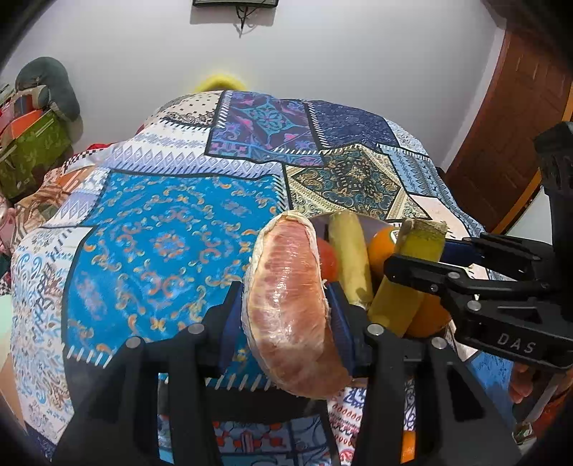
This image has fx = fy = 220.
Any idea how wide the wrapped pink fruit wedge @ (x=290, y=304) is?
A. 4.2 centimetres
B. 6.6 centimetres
A

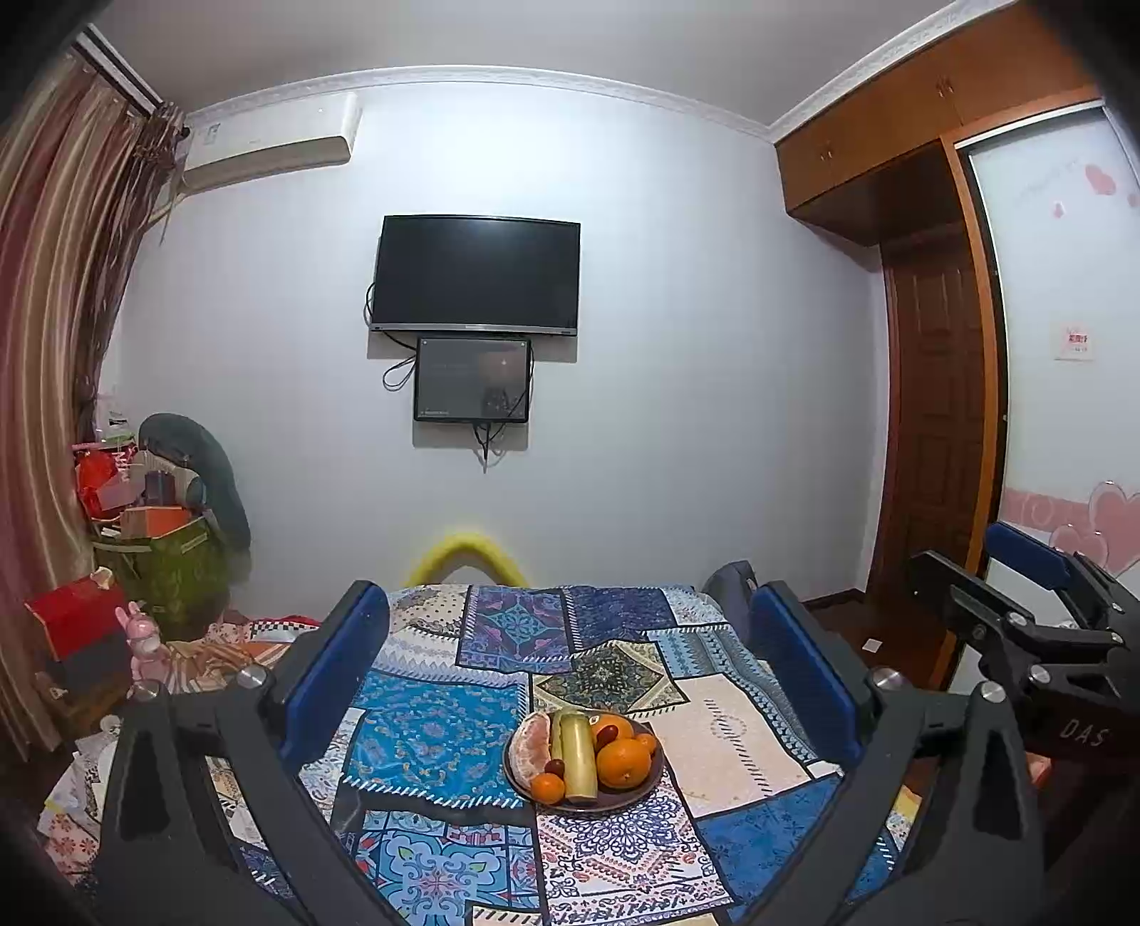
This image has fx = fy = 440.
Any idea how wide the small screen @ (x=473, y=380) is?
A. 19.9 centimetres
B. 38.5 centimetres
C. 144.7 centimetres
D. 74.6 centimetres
B

